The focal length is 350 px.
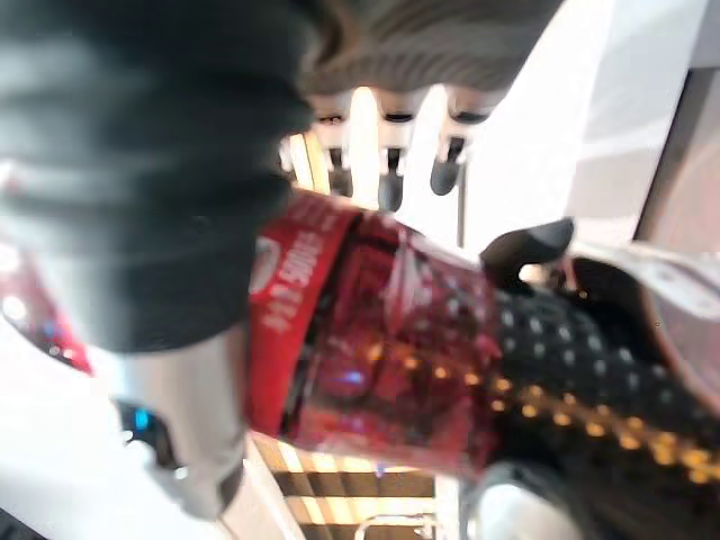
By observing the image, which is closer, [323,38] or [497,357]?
[323,38]

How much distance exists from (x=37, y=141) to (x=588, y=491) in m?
0.12

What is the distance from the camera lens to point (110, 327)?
0.204 ft

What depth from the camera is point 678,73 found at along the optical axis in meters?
0.17

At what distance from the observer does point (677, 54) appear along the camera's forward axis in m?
0.17

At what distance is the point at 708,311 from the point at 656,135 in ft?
0.56

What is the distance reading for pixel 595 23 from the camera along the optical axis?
0.18 m

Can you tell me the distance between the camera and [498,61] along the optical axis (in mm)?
81

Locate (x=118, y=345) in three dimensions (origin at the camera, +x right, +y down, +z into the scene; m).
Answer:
(-0.041, 0.011, 0.066)

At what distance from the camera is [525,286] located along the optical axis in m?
0.10

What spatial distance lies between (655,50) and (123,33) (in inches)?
9.40

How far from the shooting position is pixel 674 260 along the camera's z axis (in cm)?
10.0

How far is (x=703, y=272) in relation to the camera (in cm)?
9.7

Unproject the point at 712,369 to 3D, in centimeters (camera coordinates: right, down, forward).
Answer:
(9.0, 2.0, 8.5)

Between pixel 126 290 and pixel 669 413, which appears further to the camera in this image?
pixel 669 413

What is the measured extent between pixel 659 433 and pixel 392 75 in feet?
0.34

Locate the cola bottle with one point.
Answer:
(371, 339)

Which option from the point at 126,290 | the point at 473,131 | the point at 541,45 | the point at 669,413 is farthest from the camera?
the point at 541,45
